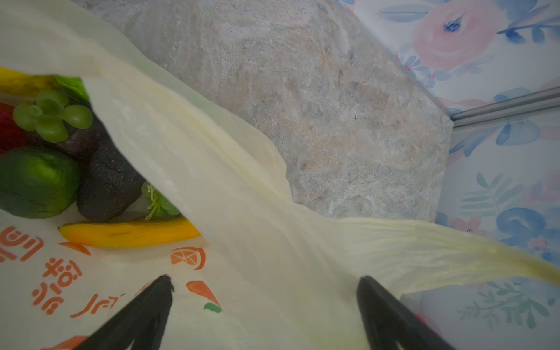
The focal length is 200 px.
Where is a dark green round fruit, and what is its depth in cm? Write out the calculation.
Pixel: (39, 174)
Opposite edges: (40, 148), (40, 218)
Apparent span = 218 - 148 = 70 px
True span: about 5.7 cm
Distance = focal length * true span / apparent span = 200 * 5.7 / 70 = 16.3 cm
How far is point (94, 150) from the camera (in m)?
0.189
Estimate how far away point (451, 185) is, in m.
0.517
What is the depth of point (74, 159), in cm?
18.1
